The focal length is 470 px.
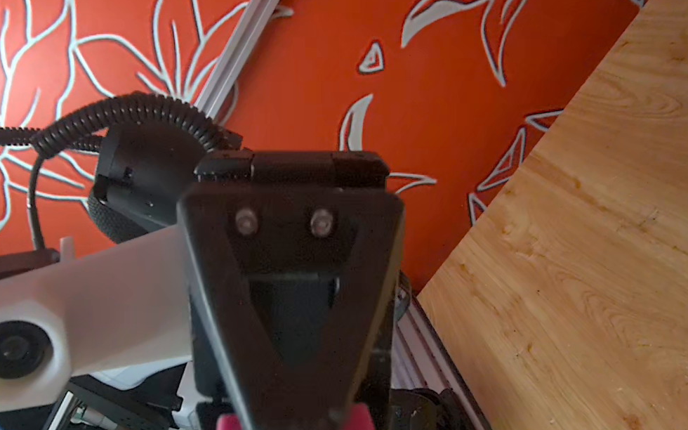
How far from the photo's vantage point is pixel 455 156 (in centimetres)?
75.2

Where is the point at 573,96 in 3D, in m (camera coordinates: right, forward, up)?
(0.345, 0.756, 0.168)

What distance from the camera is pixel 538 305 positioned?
1.864ft

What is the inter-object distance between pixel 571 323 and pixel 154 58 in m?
0.587

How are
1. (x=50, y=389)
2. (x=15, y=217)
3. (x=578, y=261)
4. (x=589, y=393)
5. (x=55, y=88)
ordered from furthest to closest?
1. (x=15, y=217)
2. (x=55, y=88)
3. (x=578, y=261)
4. (x=589, y=393)
5. (x=50, y=389)

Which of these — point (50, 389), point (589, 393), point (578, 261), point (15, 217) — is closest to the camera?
point (50, 389)

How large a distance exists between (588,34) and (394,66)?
11.49 inches

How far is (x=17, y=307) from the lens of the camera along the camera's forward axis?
13.3 cm

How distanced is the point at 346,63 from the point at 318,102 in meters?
0.064

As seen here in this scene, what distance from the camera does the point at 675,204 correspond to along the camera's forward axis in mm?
495

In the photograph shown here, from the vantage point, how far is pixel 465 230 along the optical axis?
80.4cm

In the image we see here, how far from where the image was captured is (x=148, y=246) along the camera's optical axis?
16.3 cm

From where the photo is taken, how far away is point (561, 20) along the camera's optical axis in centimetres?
71.2

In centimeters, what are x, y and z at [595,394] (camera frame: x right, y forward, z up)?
(23.4, 46.5, -15.8)

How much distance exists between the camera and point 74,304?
0.479 feet

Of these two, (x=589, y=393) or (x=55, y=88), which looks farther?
(x=55, y=88)

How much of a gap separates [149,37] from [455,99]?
1.445 feet

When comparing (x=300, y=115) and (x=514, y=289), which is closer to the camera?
(x=514, y=289)

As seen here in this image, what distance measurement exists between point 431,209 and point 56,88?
571 millimetres

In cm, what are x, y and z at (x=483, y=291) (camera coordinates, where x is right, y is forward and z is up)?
(18.3, 65.1, -9.5)

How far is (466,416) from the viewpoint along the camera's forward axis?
22.55 inches

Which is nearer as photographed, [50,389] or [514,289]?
[50,389]

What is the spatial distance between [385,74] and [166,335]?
22.96 inches
